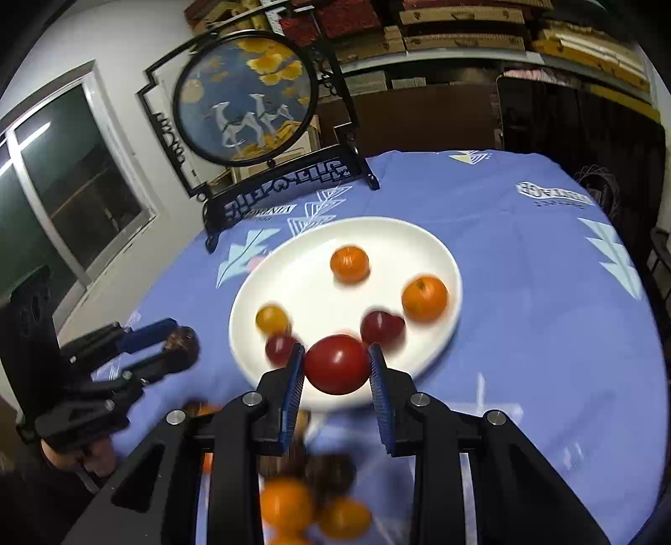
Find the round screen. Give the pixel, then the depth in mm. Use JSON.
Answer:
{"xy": [245, 94], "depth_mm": 387}

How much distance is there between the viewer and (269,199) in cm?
55.5

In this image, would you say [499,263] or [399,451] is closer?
[399,451]

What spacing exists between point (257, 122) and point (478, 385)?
22.05 inches

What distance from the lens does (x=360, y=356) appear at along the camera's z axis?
110mm

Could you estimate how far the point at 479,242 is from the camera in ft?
0.979

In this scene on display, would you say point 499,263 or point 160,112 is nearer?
point 499,263

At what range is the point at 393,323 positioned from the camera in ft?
0.689

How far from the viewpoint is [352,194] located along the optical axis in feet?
1.655

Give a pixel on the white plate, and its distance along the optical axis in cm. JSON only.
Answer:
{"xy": [420, 235], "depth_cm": 29.8}

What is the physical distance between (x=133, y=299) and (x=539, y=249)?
1.579 metres

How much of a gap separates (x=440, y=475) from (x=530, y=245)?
327 millimetres

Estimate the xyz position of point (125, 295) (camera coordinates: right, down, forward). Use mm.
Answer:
(-1117, 52, 1019)

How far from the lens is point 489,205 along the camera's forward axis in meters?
0.345

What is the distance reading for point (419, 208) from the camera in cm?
39.8

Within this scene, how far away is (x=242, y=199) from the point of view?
21.15 inches

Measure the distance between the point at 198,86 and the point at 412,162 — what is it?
50.9 cm

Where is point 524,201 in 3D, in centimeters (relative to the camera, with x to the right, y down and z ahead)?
(30.5, -13.8, 32.3)

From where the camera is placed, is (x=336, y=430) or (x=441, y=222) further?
(x=441, y=222)
